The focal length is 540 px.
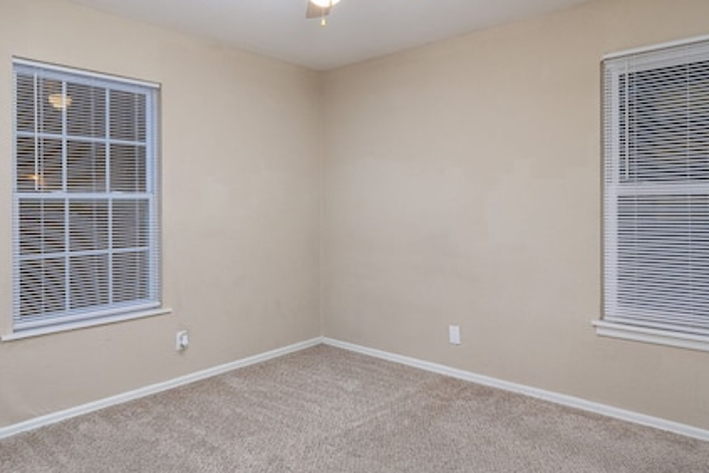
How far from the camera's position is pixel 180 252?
3.81 m

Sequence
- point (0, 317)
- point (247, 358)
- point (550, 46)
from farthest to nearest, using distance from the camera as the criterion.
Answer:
point (247, 358), point (550, 46), point (0, 317)

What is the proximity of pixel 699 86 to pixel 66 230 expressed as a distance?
3758mm

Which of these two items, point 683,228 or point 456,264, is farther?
point 456,264

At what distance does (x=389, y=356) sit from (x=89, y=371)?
2278mm

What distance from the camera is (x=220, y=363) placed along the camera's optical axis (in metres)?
4.11

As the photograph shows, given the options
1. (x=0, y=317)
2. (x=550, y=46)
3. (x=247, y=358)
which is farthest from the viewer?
(x=247, y=358)

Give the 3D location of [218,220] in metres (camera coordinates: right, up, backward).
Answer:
(-1.04, 0.12, -4.06)

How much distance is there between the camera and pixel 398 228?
4421 millimetres

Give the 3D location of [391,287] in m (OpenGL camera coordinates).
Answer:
(0.29, -0.41, -4.49)

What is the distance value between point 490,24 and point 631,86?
100 centimetres

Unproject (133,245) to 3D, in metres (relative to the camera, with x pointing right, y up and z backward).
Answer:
(-1.52, -0.06, -3.60)

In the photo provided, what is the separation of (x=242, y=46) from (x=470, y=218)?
7.11ft

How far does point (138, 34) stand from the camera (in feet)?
11.4

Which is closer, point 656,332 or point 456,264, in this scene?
point 656,332

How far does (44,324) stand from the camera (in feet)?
10.3

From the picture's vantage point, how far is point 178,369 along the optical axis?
383 cm

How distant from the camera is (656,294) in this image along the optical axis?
3.30m

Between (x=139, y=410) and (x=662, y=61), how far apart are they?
12.3ft

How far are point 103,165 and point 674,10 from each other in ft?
11.5

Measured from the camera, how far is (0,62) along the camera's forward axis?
2828 mm

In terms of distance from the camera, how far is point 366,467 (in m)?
2.73

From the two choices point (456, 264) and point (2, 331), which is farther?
point (456, 264)
